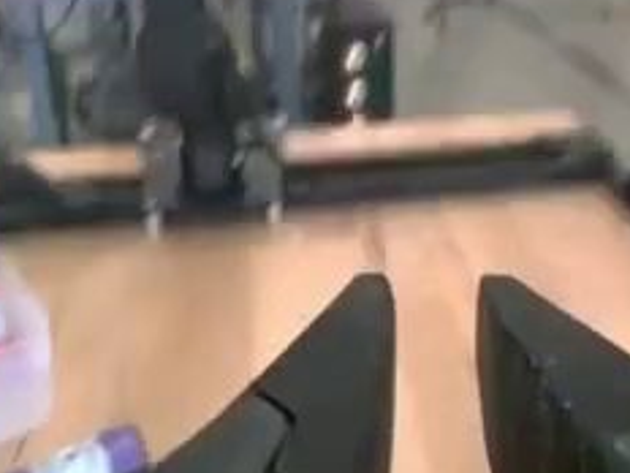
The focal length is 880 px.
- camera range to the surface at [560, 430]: 7.8 centimeters
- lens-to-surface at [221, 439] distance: 7.1 centimeters
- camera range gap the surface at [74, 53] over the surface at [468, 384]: 150.1 centimeters
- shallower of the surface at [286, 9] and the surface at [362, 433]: the surface at [362, 433]
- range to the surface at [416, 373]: 58.7 centimeters
